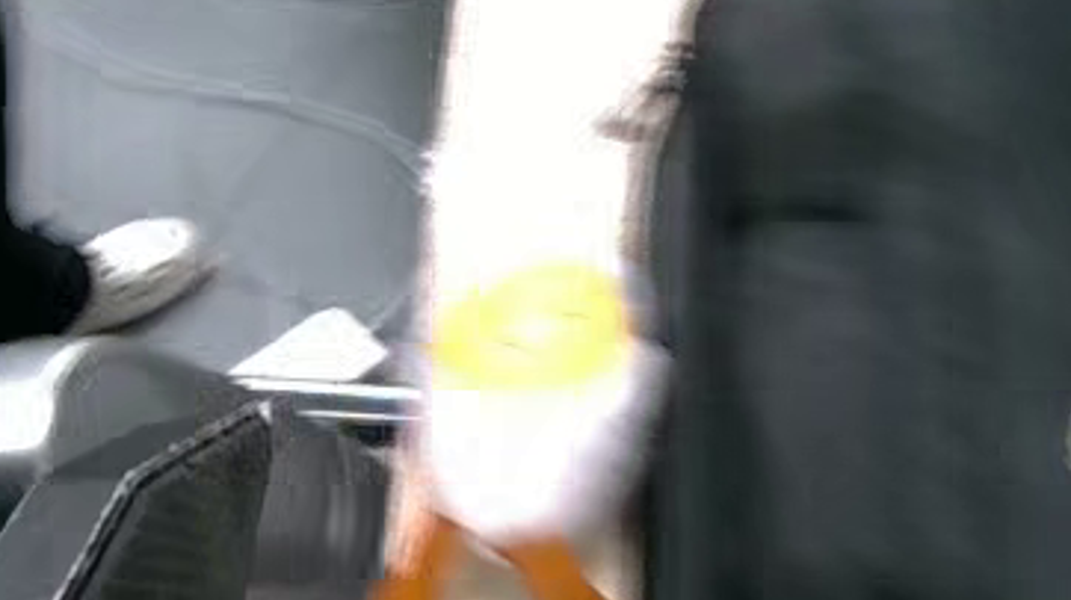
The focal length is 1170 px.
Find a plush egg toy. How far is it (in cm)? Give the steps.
Location: (545, 373)
Endpoints: (421, 451), (635, 479)
Size in the image = sqrt((635 - 421)**2 + (479 - 451)**2) = 216 px
Actual size ~ 4.6 cm
Depth = focal length * actual size / size in the image = 1170 * 4.6 / 216 = 24.9 cm
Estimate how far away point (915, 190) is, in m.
0.28
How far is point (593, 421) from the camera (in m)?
0.24
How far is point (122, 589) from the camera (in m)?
0.07
